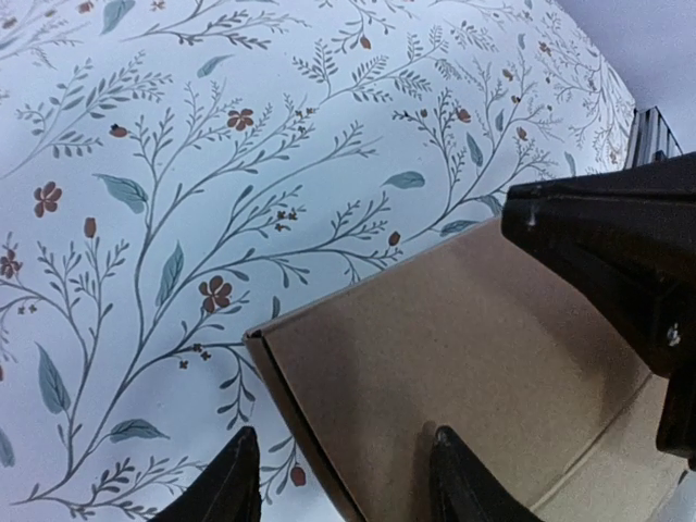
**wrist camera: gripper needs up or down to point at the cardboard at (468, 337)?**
up

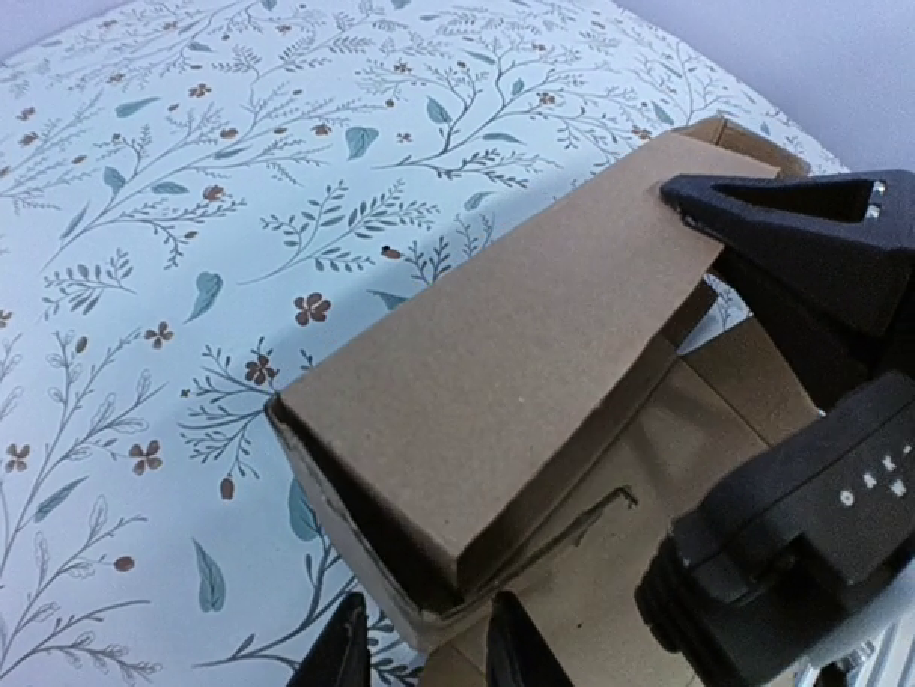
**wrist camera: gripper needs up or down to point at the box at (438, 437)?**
up

